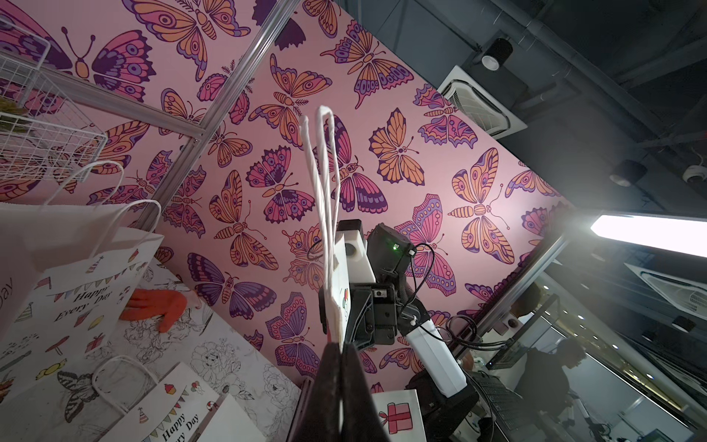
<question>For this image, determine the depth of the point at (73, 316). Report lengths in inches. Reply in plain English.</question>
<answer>The z-distance from the camera to the point at (73, 316) is 15.3 inches.</answer>
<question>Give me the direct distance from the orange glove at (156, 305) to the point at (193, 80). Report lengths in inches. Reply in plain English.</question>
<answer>The Euclidean distance from the orange glove at (156, 305) to the point at (193, 80) measures 22.0 inches.</answer>
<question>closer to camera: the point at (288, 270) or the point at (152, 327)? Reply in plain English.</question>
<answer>Of the point at (288, 270) and the point at (152, 327), the lower depth value goes to the point at (152, 327).</answer>
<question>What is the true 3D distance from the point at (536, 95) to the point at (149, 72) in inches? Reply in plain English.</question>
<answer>From the point at (536, 95) to the point at (149, 72) it is 102.3 inches.</answer>
